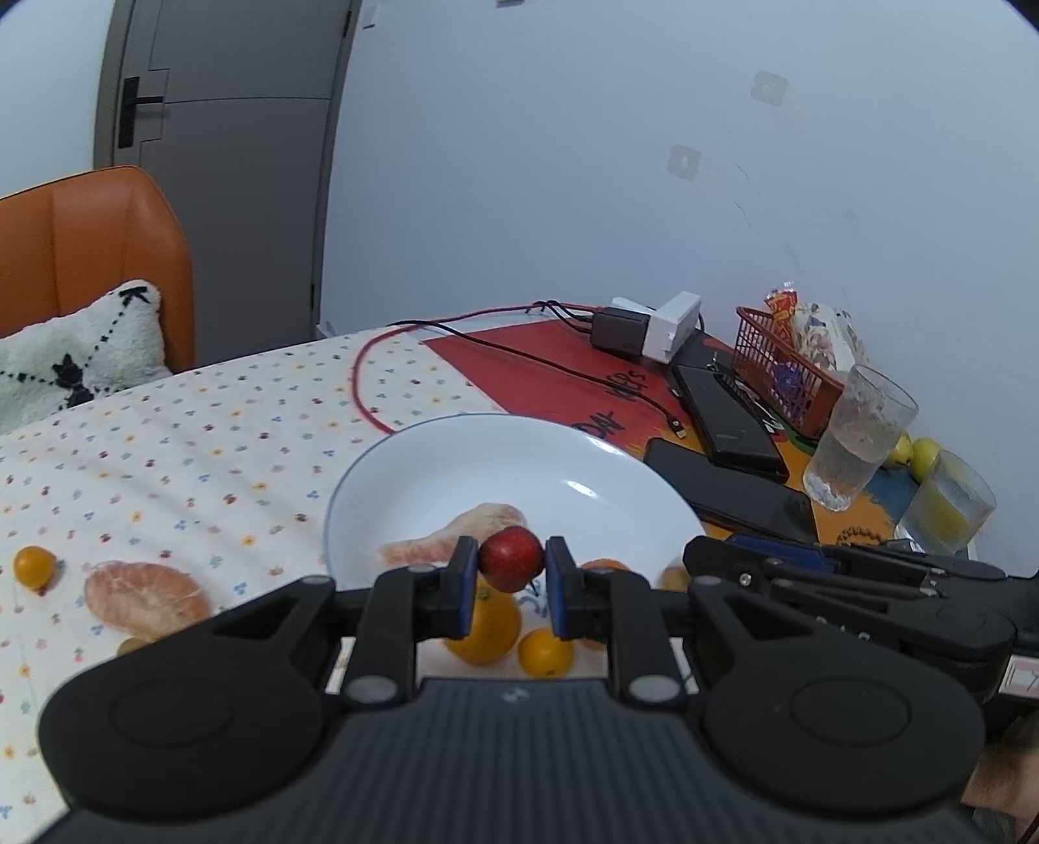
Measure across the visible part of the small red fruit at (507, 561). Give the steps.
Real size ≈ 1.9 cm
Edge pixels: (484, 577), (539, 540)
Size in pixels = sqrt((539 - 484)^2 + (577 - 540)^2) = 66 px
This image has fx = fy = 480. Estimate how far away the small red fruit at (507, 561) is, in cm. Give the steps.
Distance from the camera = focal length * real size / size in pixels = 480 * 1.9 / 66 = 13.8 cm
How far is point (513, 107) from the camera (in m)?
0.88
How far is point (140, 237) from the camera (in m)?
0.52
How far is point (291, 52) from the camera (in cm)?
111.8
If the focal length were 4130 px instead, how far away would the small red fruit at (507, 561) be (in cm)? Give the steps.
Distance from the camera = focal length * real size / size in pixels = 4130 * 1.9 / 66 = 118.9 cm
